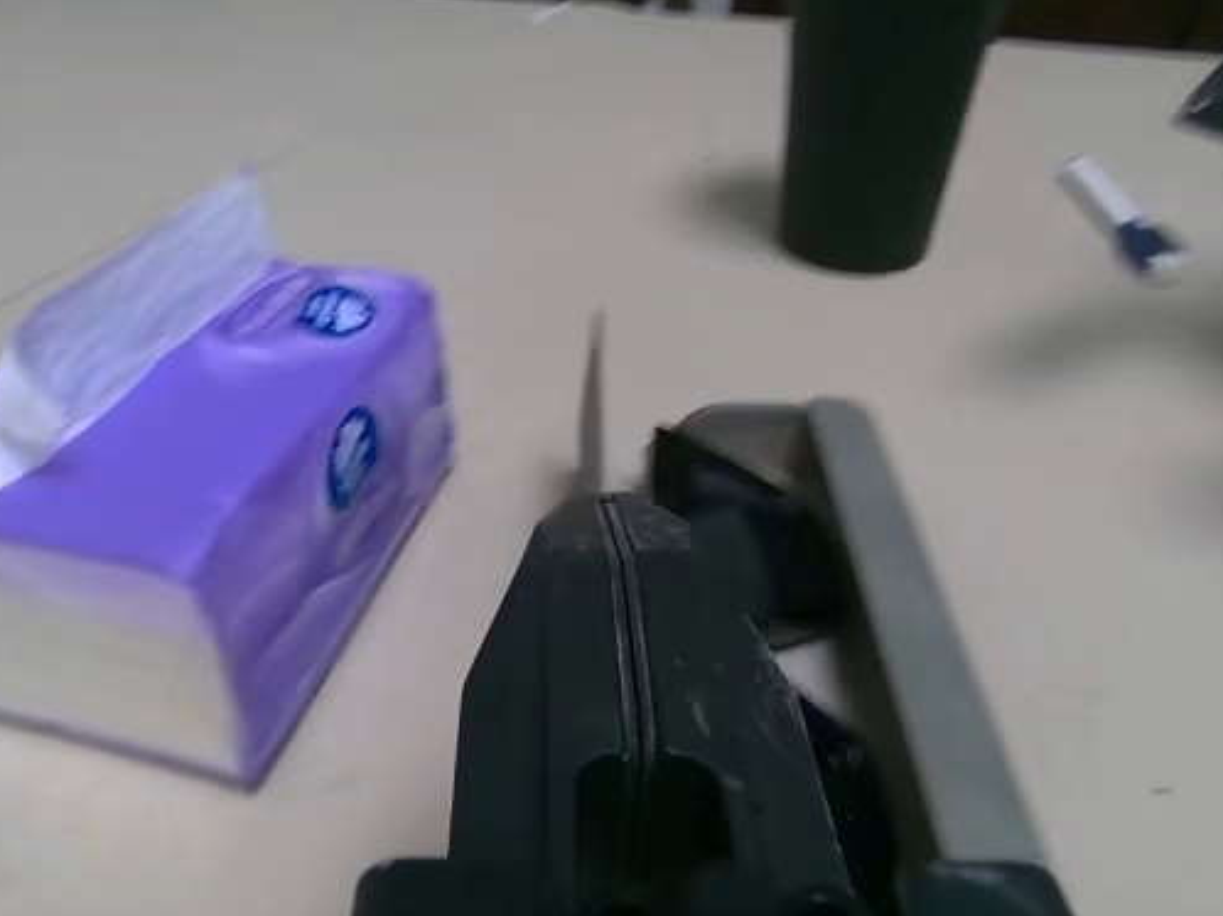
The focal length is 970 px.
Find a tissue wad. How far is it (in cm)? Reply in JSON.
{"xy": [153, 600], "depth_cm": 18.0}
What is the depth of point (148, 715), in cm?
20.4
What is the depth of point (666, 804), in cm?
7.9
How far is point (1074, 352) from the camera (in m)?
0.346
